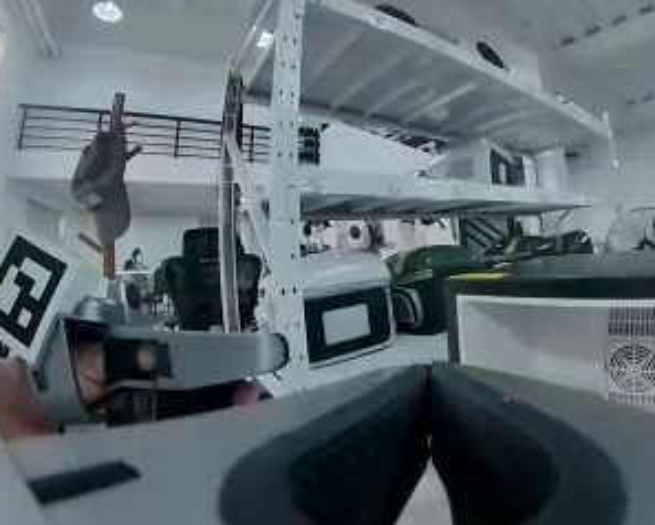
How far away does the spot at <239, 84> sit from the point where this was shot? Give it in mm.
The depth of the spot at <239, 84> is 1092 mm.
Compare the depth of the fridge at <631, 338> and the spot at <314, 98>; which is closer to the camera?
Of the fridge at <631, 338> and the spot at <314, 98>, nearest the camera position is the fridge at <631, 338>.
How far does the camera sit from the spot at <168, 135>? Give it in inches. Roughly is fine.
The spot at <168, 135> sits 219 in from the camera.
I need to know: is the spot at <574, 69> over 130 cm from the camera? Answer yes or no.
yes
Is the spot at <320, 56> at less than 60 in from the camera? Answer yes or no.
yes
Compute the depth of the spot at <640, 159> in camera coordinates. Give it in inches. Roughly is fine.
The depth of the spot at <640, 159> is 124 in.
